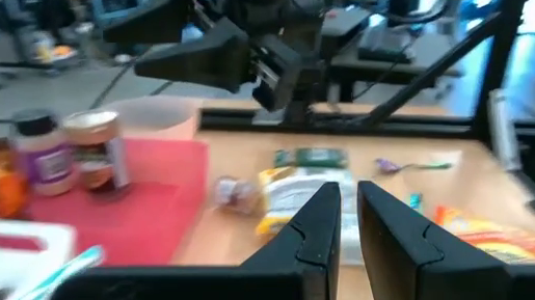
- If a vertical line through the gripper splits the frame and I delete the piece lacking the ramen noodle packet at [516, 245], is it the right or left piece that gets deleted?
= left
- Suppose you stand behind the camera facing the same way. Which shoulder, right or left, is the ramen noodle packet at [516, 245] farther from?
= left
